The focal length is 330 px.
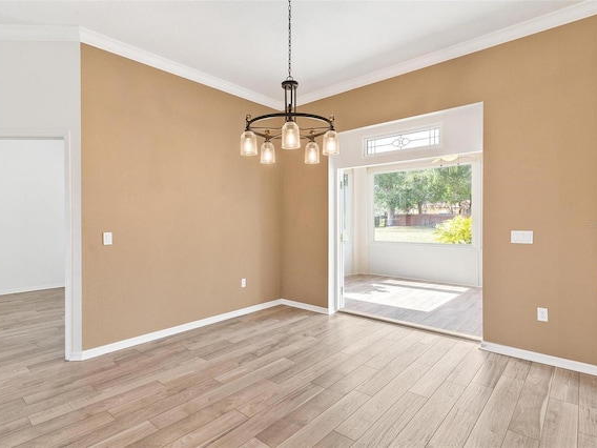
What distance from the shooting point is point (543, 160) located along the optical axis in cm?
312

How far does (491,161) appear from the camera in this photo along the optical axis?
134 inches

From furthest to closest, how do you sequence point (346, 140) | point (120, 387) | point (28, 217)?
point (28, 217) > point (346, 140) > point (120, 387)

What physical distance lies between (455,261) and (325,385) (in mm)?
5204

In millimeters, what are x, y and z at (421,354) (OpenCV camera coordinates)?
(1237, 1314, 3316)

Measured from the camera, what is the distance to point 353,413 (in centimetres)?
232

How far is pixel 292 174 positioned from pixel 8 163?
534 cm

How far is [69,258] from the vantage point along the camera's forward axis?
10.2 ft

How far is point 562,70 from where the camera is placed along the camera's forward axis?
3022 mm

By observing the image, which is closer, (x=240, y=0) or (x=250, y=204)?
(x=240, y=0)

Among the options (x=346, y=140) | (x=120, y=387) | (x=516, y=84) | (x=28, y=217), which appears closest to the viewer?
(x=120, y=387)

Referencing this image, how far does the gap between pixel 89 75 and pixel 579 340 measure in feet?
17.2

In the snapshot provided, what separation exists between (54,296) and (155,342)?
139 inches

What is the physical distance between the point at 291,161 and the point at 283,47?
1.88 metres

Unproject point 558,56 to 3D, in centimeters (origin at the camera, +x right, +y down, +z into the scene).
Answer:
(236, -153, 304)

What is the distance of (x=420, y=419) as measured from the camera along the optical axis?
7.44 feet

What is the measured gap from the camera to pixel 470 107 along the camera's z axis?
11.7 ft

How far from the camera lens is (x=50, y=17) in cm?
291

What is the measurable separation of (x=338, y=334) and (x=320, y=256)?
1273 mm

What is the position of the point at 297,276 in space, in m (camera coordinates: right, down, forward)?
(-0.01, 0.81, 5.09)

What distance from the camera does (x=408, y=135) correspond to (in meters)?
4.08

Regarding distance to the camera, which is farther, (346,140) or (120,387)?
(346,140)
